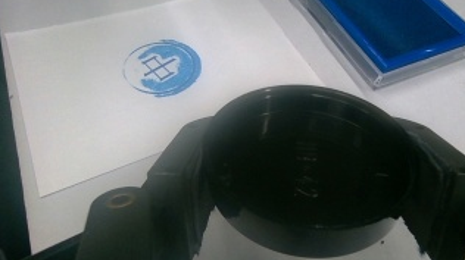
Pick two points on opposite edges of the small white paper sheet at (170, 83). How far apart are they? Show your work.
Actual size ≈ 15.0 cm
Edge pixels: (22, 115), (300, 57)
Apparent size = sqrt((300 - 22)^2 + (115 - 57)^2) = 284 px
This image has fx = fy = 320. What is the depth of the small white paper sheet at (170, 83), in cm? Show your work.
Distance = focal length * actual size / apparent size = 320 * 15.0 / 284 = 16.9 cm
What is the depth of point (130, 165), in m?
0.147
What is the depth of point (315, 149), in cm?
8.9
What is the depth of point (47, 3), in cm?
19.7
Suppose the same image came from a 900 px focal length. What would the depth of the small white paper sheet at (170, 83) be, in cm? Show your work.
Distance = focal length * actual size / apparent size = 900 * 15.0 / 284 = 47.5 cm
